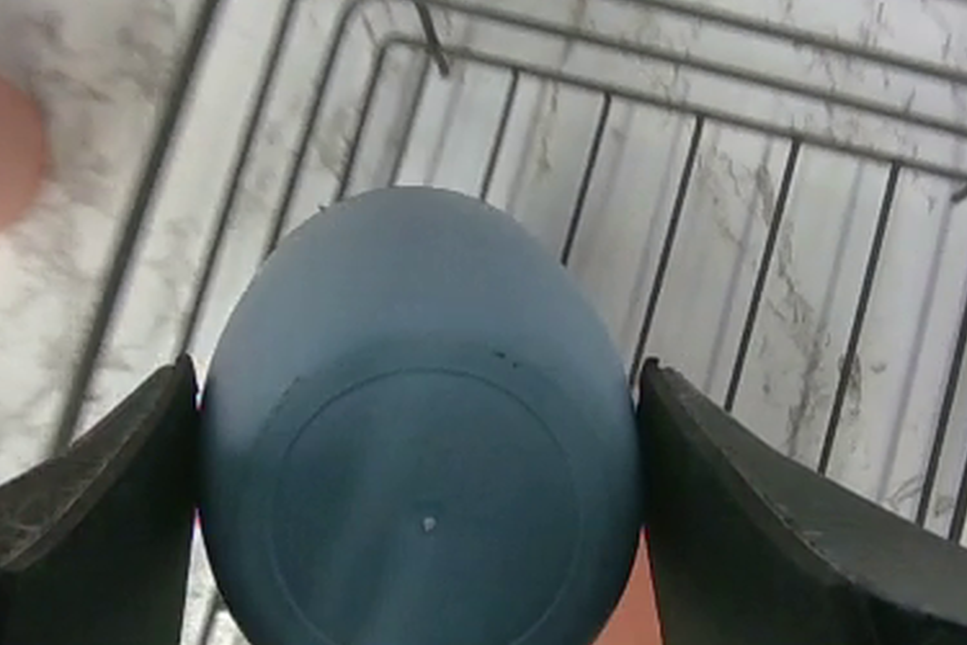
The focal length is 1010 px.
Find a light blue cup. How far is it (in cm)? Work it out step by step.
Location: (424, 509)
Edges: (202, 456), (635, 456)
Span in the image = 635 - 202 = 433 px
Physical span ≈ 5.3 cm
Distance = focal length × physical span / span in the image = 1010 × 5.3 / 433 = 12.4 cm
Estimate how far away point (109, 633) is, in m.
0.097
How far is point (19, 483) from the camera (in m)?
0.100
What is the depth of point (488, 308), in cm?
12.1
